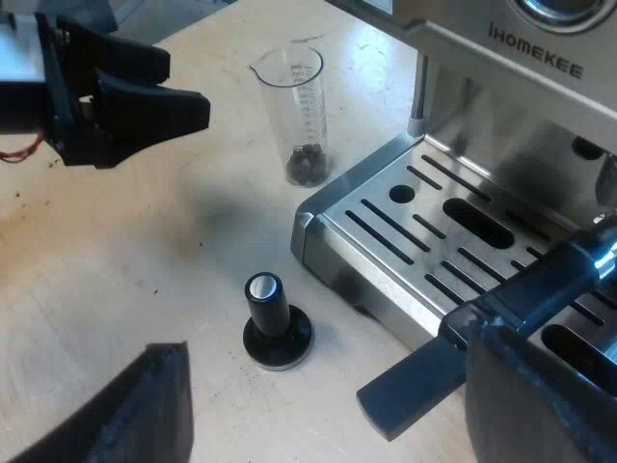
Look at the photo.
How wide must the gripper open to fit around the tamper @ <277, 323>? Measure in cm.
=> roughly 4.5 cm
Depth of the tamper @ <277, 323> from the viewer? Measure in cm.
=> 39.9 cm, roughly.
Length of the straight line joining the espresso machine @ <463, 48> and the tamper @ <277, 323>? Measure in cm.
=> My estimate is 22.8 cm.
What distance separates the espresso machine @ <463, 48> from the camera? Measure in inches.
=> 9.1 in from the camera.
